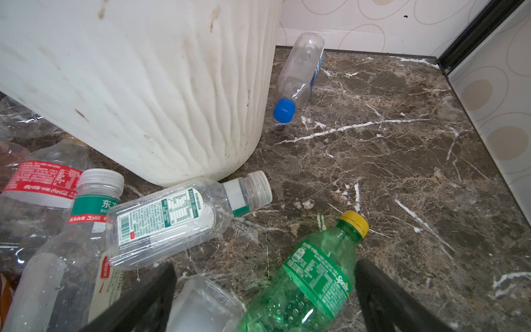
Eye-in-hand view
Along the horizontal axis, is the end effector right of the green bottle @ (299, 305)? no
When the green bottle @ (299, 305) is moved to the blue-capped bottle @ (297, 77), is the motion up or down in the image? up
What depth direction, closer to the camera or farther from it, takes the green bottle @ (299, 305) to the blue-capped bottle @ (297, 77)? farther
Relative to the gripper, is the blue-capped bottle @ (297, 77) on the right or the left in this photo? right
